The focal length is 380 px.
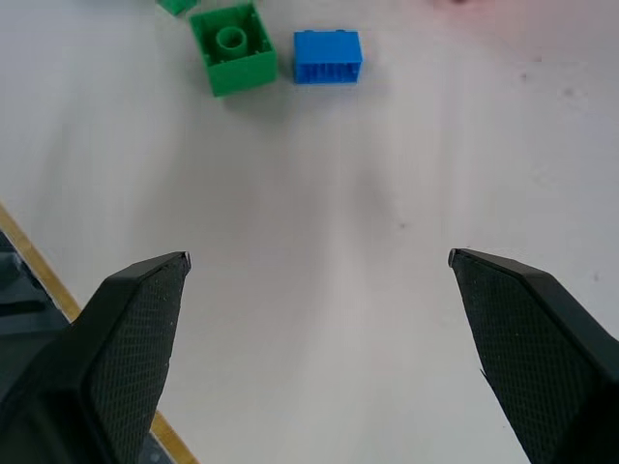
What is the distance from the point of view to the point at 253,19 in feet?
0.62

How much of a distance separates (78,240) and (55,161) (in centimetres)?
4.5

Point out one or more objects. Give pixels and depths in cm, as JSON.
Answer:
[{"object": "green block", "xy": [234, 46], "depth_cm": 19.5}]

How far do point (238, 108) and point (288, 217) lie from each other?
0.07 metres

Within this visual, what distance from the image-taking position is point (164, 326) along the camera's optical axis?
85 mm

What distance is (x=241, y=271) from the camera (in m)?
0.17

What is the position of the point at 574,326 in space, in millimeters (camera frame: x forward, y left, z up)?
(63, -45, -16)

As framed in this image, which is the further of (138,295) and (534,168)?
(534,168)

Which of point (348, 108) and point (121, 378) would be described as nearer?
point (121, 378)

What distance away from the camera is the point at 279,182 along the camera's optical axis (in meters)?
0.19

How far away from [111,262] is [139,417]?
0.396 feet

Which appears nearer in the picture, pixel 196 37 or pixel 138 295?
pixel 138 295

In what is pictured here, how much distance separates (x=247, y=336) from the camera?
0.17 meters

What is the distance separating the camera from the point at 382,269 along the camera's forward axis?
0.583 ft

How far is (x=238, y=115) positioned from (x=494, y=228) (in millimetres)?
141

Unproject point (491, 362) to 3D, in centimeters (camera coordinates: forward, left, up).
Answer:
(8.3, -4.1, -2.9)

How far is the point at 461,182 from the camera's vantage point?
193 mm

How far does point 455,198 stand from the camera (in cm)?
19.0
